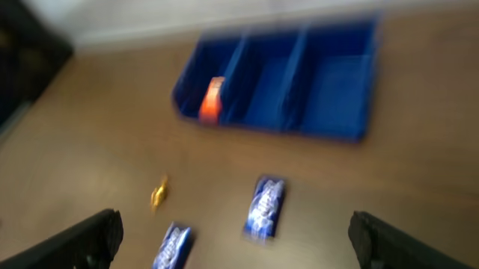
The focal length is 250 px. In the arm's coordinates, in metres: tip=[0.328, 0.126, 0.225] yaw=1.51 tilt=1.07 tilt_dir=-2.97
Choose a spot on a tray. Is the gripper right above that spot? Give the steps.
Tray: at (321, 131)
Spot straight below the gripper: (315, 256)
Error right in the image ~ 0.030 m
Error up in the image ~ 0.148 m
Image right, in the arm's axes = (cos(yaw), sin(yaw)) = (cos(1.51), sin(1.51)) = (0.061, 0.998)
Image up, in the arm's axes = (-sin(yaw), cos(yaw)) = (-0.998, 0.061)
Move = error right * image right + error up * image up = 0.030 * (0.061, 0.998) + 0.148 * (-0.998, 0.061) = (-0.146, 0.039) m
Target = tip + move = (0.328, 0.126) + (-0.146, 0.039) = (0.182, 0.165) m
Length of the move = sqrt((-0.146)**2 + 0.039**2) = 0.151 m
Lined up (within 0.02 m)? 0.151 >= 0.02, so no
